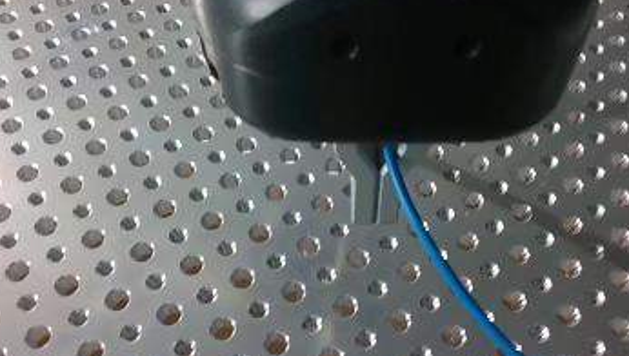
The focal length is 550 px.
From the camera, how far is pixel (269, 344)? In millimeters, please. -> ~198 millimeters.
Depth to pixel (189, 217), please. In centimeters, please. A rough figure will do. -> ~22 centimeters.
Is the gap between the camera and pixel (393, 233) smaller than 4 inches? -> No.
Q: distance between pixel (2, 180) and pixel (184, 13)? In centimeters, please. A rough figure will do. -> ~12 centimeters.
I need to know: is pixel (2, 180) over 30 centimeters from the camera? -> No.
